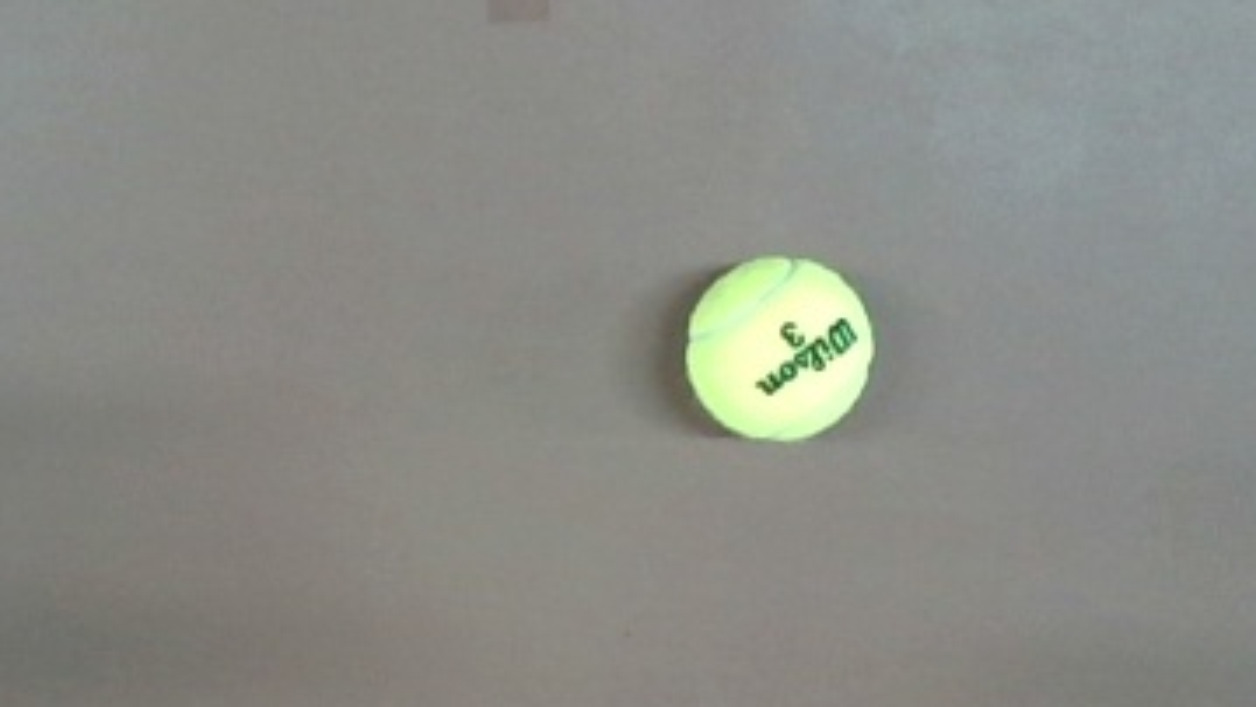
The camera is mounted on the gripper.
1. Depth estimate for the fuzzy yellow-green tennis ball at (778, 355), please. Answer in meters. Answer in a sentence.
The fuzzy yellow-green tennis ball at (778, 355) is at a depth of 0.482m.
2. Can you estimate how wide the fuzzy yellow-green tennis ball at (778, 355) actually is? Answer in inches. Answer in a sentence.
The fuzzy yellow-green tennis ball at (778, 355) is roughly 2.6in across.
